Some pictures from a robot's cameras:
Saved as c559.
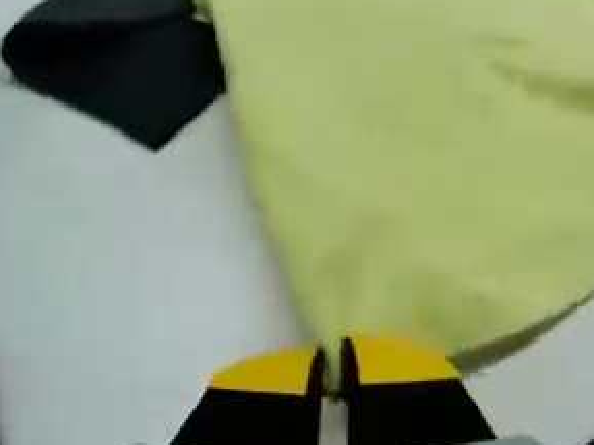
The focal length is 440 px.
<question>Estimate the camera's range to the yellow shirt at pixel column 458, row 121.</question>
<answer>19.6 cm.</answer>
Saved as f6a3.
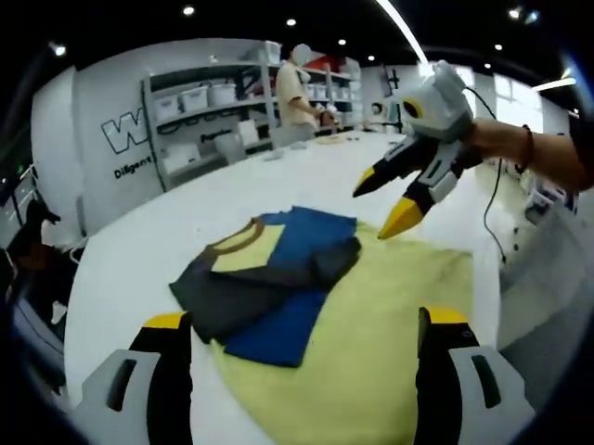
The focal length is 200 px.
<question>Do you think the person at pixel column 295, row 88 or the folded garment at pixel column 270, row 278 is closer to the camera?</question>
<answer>The folded garment.</answer>
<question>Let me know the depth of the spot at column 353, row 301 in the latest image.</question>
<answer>22.6 cm.</answer>
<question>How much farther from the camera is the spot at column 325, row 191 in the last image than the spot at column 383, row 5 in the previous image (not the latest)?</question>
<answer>29.2 cm.</answer>
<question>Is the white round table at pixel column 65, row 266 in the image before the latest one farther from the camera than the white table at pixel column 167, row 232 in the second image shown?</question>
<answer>No.</answer>
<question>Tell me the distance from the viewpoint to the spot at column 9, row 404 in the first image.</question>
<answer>15.6 cm.</answer>
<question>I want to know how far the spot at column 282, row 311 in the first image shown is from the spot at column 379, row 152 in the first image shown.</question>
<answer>8.0 cm.</answer>
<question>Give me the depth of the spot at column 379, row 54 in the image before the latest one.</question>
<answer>22.2 cm.</answer>
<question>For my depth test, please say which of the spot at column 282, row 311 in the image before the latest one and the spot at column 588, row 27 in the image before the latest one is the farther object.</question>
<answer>The spot at column 588, row 27 in the image before the latest one.</answer>
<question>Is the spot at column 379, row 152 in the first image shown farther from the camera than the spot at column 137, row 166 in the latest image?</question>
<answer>No.</answer>
